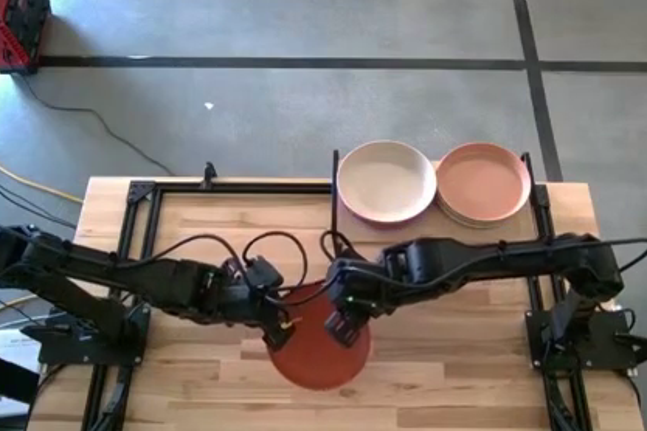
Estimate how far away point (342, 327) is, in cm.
75.9
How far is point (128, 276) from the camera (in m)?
0.672
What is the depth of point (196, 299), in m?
0.691
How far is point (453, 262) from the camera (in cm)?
63.8
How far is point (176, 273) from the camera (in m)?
0.686
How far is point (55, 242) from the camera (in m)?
0.657
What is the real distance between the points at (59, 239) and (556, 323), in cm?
82.6
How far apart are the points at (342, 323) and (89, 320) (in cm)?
46.1
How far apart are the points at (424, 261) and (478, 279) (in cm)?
8.4
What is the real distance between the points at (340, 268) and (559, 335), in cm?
47.5
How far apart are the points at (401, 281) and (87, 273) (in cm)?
41.8
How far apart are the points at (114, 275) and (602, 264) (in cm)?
66.7
